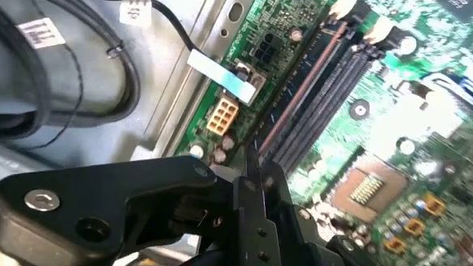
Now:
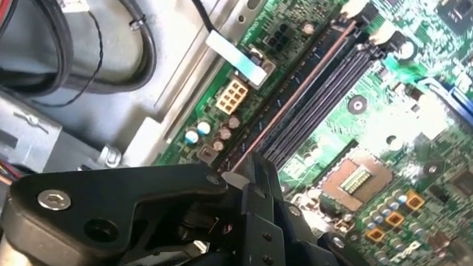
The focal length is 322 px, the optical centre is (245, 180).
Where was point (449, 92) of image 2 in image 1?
[459, 85]
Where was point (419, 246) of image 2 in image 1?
[445, 252]
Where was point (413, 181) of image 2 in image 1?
[430, 184]
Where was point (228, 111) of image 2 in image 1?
[220, 132]
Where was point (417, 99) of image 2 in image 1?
[424, 96]
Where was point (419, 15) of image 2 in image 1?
[417, 5]
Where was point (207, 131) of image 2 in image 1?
[201, 154]
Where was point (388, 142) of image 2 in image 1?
[398, 145]
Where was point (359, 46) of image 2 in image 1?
[354, 48]
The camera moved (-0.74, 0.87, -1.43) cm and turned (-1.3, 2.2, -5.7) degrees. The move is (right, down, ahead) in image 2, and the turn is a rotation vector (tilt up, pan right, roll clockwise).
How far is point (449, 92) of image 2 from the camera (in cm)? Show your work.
In image 1: (459, 85)
Lens distortion: small
With the camera's turn undone = (459, 85) rotated by (1.3, -2.2, 5.7) degrees = (451, 100)
Parallax in y = 100 - 92 = 8 px, too small to triangulate
Estimated depth ≈ 18.2 cm
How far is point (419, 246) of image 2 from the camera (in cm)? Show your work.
In image 1: (445, 252)
Lens distortion: small
With the camera's turn undone = (445, 252) rotated by (1.3, -2.2, 5.7) degrees = (420, 261)
Parallax in y = 261 - 246 = 15 px
Pixels from centre = 261 - 180 = 81 px
Depth = (focal length * move down - pixels from centre * move ahead) / parallax = (322 * 0.87 - 81 * (-1.43)) / 15 = (280.14 - (-115.83)) / 15 = 395.97 / 15 = 26.4 cm
